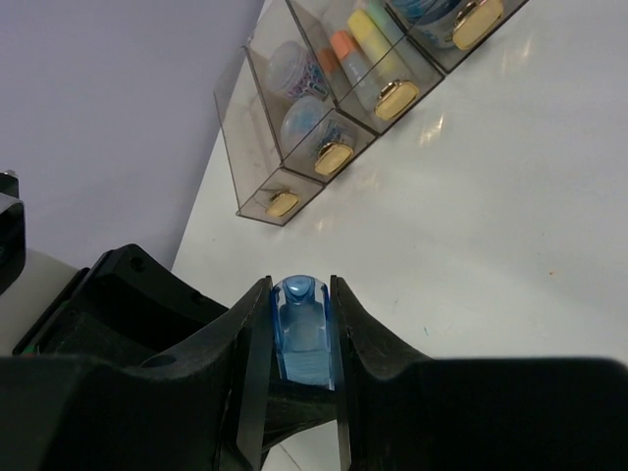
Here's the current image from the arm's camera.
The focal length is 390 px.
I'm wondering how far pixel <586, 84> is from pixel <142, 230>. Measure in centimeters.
59.8 cm
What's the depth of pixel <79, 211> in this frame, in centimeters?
56.2 cm
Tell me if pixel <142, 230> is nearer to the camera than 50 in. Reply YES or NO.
YES
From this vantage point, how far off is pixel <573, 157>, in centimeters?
25.3 cm
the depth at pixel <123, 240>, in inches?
24.1 in
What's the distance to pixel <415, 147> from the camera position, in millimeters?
344 mm
